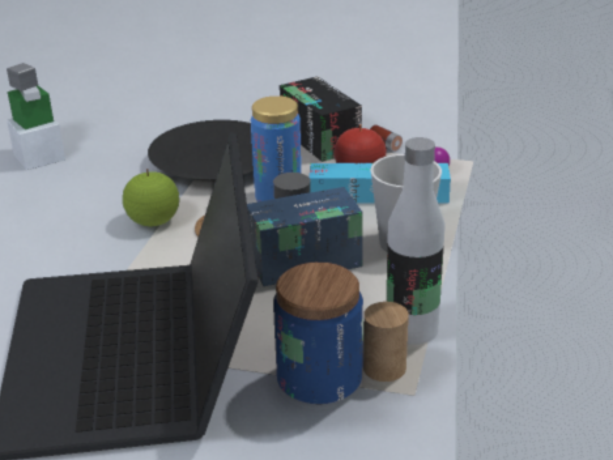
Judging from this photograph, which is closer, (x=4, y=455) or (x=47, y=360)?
(x=4, y=455)

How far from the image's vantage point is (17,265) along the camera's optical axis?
4.023ft

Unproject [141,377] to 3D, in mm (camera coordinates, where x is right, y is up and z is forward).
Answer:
(-171, -153, 1015)

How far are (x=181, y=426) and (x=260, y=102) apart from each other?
494 mm

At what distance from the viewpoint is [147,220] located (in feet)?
4.160

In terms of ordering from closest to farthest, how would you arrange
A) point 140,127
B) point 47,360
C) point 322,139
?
point 47,360 < point 322,139 < point 140,127

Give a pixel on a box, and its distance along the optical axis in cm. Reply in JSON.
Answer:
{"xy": [306, 231], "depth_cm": 115.2}

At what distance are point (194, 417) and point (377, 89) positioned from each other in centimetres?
86.0

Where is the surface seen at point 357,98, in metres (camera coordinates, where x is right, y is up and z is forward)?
(0.086, 0.221, 1.642)

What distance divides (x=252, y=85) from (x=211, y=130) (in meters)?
0.216

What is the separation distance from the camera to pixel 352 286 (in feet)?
3.135

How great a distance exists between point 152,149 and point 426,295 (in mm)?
569

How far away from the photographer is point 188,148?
58.37 inches

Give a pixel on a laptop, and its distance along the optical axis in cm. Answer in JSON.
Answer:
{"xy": [130, 344], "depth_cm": 106.5}

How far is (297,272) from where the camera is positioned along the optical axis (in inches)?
38.56

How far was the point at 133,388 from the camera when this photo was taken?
1001mm

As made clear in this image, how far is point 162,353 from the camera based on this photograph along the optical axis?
104.8 centimetres

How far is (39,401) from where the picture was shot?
3.241 feet

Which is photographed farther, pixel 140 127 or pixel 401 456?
pixel 140 127

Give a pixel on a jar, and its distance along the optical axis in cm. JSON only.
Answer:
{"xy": [275, 143], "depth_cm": 127.2}
